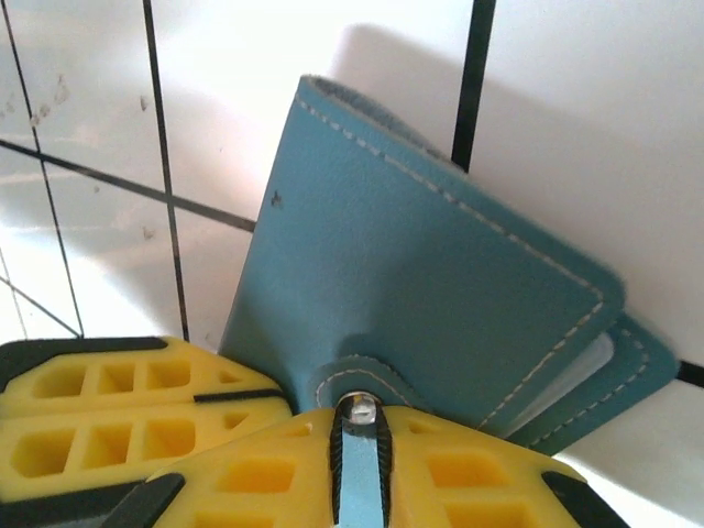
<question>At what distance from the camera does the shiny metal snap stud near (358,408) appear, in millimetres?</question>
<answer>about 91 mm</answer>
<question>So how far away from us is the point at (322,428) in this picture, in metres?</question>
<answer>about 0.078 m</answer>
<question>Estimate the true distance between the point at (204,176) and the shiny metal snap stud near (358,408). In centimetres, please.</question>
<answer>about 8.4 cm</answer>
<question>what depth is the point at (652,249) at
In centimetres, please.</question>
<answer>about 7.0 cm</answer>
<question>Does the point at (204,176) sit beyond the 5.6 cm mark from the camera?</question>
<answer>yep</answer>
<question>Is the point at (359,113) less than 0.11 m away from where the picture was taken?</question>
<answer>yep</answer>
